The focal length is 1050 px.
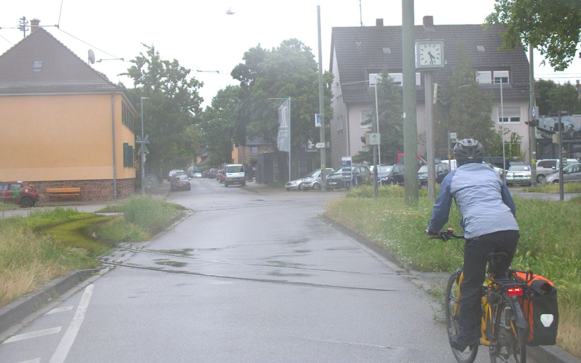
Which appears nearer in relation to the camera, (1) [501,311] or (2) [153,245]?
(1) [501,311]

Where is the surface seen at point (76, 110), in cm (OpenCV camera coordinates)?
(-1312, -431, 6456)

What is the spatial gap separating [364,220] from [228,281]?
9.72 m

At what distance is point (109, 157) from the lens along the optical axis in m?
64.8

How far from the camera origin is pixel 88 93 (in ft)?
212

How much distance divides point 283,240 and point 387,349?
534 inches

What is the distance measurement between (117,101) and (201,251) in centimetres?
4641

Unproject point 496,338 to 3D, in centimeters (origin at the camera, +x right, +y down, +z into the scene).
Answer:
(136, 104, 699)

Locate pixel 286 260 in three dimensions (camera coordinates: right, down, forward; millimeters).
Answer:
(-63, 1275, 17168)

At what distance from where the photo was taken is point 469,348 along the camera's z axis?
7.08 metres

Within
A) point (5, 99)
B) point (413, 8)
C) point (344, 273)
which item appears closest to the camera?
point (344, 273)

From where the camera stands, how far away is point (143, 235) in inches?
902

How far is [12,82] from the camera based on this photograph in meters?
64.5

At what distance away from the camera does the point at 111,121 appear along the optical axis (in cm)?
6480

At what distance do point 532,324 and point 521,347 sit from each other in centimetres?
21

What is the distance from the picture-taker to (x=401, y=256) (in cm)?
1616

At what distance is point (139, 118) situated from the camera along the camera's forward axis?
7489 cm

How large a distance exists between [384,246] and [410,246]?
1.66 metres

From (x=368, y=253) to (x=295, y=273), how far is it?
3.46 m

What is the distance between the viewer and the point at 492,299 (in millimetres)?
7046

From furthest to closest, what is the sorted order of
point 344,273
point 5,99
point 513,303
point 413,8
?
1. point 5,99
2. point 413,8
3. point 344,273
4. point 513,303

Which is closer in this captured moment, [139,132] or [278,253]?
[278,253]

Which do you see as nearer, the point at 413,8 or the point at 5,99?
the point at 413,8
